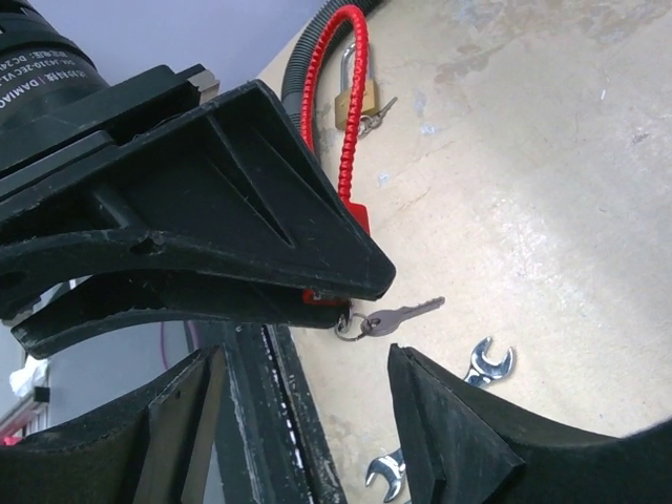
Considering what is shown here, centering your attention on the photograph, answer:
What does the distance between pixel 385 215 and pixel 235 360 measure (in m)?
0.251

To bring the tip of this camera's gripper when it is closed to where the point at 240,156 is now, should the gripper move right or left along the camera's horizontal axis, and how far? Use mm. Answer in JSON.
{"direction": "left", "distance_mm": 22}

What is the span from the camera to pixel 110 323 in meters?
0.164

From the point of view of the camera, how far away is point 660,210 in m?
0.344

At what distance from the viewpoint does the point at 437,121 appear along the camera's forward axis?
1.606ft

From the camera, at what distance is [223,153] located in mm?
141

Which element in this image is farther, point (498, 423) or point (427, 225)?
point (427, 225)

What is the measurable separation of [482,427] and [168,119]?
129 millimetres

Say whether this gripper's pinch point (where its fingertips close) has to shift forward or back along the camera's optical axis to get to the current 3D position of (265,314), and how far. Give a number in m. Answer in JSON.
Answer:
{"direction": "forward", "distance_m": 0.031}

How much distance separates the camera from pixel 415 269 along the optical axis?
449mm

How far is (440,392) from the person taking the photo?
9.7cm

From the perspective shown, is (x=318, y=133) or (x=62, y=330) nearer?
(x=62, y=330)

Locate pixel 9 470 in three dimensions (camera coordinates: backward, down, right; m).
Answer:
(-0.042, 0.021, -0.032)

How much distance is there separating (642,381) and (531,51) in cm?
31.2

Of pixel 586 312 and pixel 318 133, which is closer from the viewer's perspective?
pixel 586 312

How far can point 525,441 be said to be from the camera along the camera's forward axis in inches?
2.59

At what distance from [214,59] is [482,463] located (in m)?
0.778

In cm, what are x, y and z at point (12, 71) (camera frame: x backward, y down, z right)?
(-13.5, -5.6, -10.0)

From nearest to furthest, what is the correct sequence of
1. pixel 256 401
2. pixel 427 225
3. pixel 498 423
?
pixel 498 423, pixel 427 225, pixel 256 401

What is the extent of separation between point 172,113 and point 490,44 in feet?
1.408

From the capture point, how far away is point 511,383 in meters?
0.364

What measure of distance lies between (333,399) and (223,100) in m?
0.373

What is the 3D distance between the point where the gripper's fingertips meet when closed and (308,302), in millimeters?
40

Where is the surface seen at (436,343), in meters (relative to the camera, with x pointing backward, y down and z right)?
(-0.412, 0.082, 0.089)

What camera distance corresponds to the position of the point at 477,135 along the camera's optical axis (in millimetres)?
456

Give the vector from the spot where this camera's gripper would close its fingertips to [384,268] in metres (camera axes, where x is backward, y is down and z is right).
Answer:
(-0.010, -0.023, 0.026)

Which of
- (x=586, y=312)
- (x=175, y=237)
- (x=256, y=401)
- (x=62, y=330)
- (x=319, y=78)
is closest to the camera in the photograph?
(x=175, y=237)
